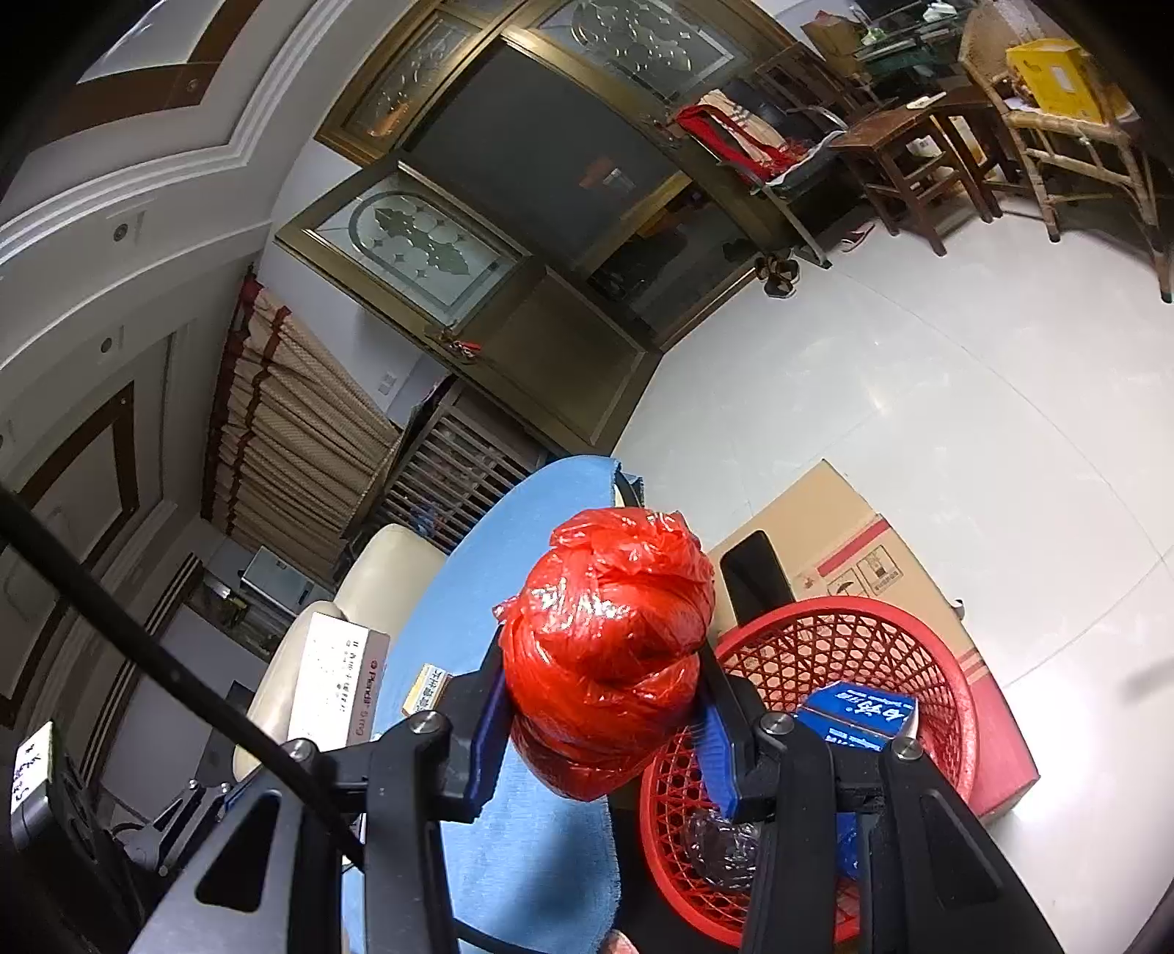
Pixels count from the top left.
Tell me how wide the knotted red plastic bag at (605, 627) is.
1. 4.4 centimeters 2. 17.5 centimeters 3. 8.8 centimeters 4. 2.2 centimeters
1.
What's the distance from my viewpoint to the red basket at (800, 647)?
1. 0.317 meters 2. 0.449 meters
1.
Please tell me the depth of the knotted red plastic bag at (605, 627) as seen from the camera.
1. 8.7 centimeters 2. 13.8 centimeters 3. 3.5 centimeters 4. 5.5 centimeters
1.
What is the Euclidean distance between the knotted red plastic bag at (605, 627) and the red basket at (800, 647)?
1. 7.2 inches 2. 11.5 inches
2.
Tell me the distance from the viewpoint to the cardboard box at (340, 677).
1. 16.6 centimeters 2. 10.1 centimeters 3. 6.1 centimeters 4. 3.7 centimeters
1.
